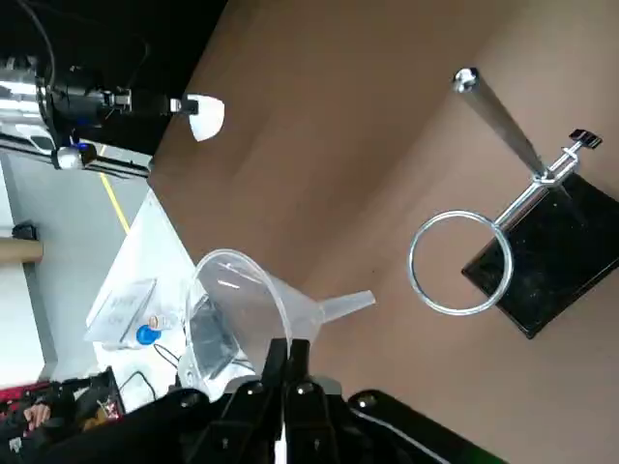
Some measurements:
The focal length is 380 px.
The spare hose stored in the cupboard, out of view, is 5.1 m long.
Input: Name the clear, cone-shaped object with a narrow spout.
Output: It is a transparent plastic funnel.
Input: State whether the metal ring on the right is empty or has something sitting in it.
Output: Empty
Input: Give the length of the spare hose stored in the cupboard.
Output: The spare hose is 5.1 m long.
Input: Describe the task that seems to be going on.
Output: A robot seems to be placing a funnel into the ring of a metal stand.
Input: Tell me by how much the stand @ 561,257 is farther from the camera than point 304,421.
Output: 42.1 centimeters
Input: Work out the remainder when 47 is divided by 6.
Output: 5
